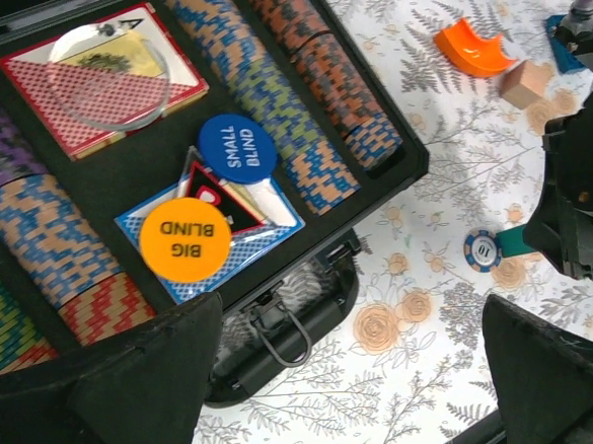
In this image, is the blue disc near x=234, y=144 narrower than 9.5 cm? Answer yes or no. Yes
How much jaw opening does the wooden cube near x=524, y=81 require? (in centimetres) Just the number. 4.5
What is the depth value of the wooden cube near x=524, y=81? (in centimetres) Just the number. 41.7
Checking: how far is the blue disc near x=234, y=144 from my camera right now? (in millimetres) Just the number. 268
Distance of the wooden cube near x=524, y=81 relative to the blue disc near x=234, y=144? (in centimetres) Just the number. 29.6
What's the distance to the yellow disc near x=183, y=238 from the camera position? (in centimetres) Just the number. 24.3
